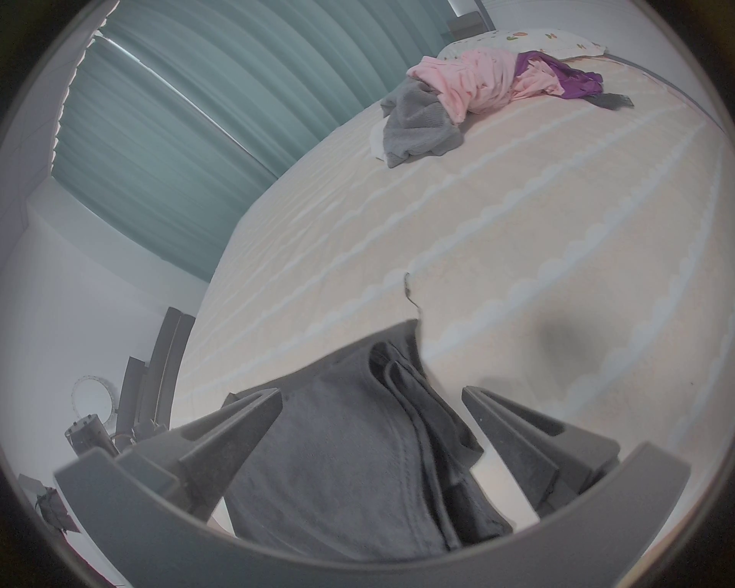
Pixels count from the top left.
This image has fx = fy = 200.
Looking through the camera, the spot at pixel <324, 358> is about 18 cm away.
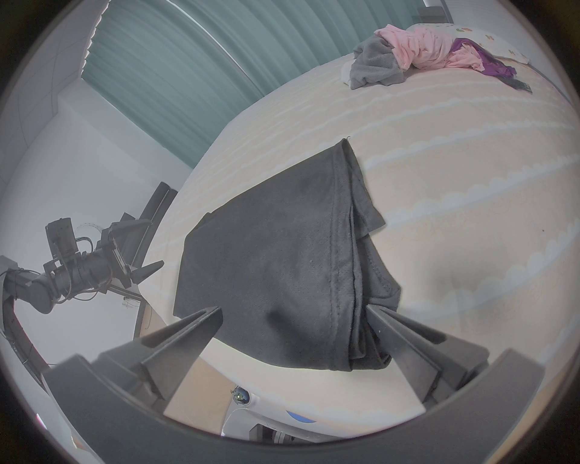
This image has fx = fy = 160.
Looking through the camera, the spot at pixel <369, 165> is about 16 cm away.
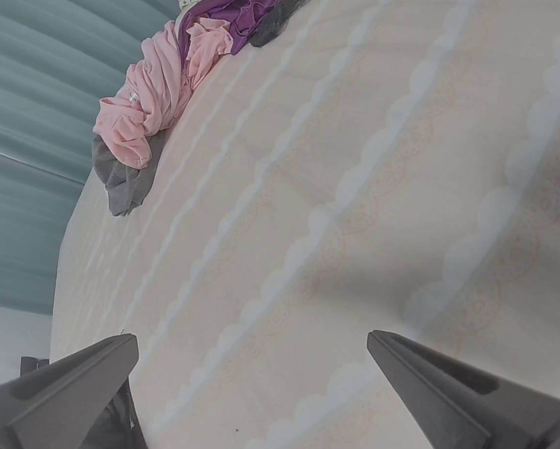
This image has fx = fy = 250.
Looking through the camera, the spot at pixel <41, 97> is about 93 cm away.
